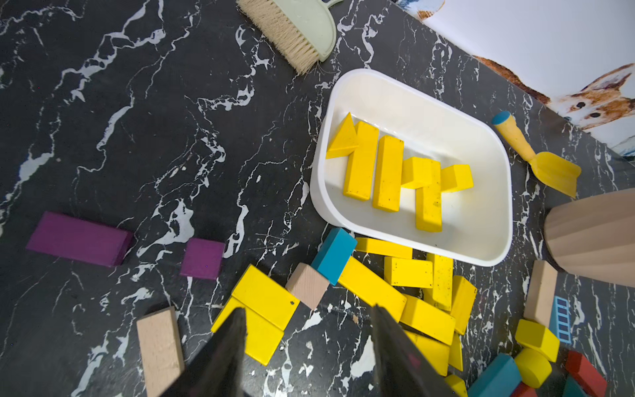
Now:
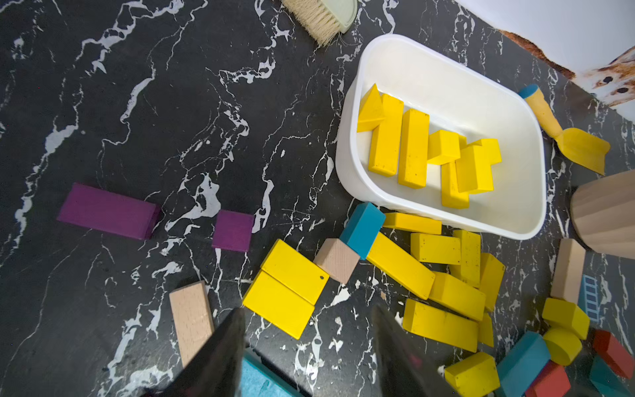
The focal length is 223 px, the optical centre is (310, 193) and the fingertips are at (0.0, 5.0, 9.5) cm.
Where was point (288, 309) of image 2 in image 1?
[257, 335]
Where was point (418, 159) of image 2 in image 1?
[392, 185]
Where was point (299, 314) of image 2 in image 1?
[268, 340]
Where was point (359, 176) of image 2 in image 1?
[326, 205]
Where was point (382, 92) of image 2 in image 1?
[358, 120]
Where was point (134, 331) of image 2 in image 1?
[100, 358]
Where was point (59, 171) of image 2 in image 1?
[32, 199]
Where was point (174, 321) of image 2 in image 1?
[140, 348]
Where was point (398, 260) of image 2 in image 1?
[369, 285]
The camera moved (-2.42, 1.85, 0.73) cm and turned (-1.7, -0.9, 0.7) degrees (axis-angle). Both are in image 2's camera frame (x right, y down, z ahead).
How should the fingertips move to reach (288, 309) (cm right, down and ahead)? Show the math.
In image 1: (257, 335)
Lens distortion: small
Without the rotation = (257, 335) rotated by (1.7, 0.9, -0.7) degrees = (263, 326)
Disparity in x = 263 − 288 = -25 px
Pixels from centre = 263 − 310 = -47 px
Depth = (focal length × move right − pixels from centre × move ahead) ÷ disparity = (223 × (-2.42) − (-47) × 0.73) ÷ (-25) = (-539.66 − (-34.31)) ÷ (-25) = -505.35 ÷ (-25) = 20.2 cm
Right of the camera ≈ -2.0 cm
Down from the camera ≈ 9.9 cm
Offset = (right, down, depth) − fingertips = (-2.0, 9.9, 20.2) − (0.0, 5.0, 9.5) = (-2.0, 4.9, 10.7) cm
Between the fingers? no
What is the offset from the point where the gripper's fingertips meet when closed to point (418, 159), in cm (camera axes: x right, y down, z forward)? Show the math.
In image 1: (392, 185)
Lens distortion: small
Without the rotation = (392, 185) rotated by (1.7, 0.9, -0.7) degrees = (396, 177)
Disparity in x = 396 − 418 = -22 px
Pixels from centre = 396 − 310 = 86 px
Depth = (focal length × move right − pixels from centre × move ahead) ÷ disparity = (223 × (-2.42) − 86 × 0.73) ÷ (-22) = (-539.66 − 62.78) ÷ (-22) = -602.44 ÷ (-22) = 27.4 cm
Right of the camera ≈ 13.3 cm
Down from the camera ≈ -3.9 cm
Offset = (right, down, depth) − fingertips = (13.3, -3.9, 27.4) − (0.0, 5.0, 9.5) = (13.3, -8.9, 17.9) cm
Between the fingers? no
